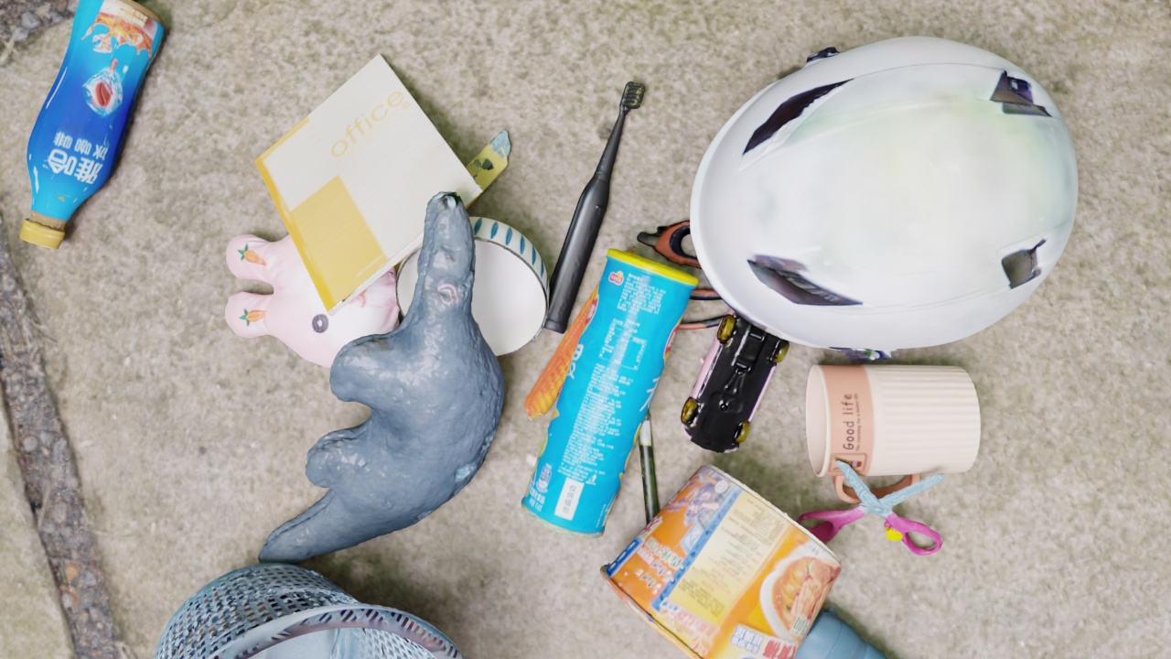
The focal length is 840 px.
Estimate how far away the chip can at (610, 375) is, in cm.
63.7
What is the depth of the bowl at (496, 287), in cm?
65.7
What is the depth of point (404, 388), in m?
0.591
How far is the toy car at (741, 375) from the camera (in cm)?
65.7
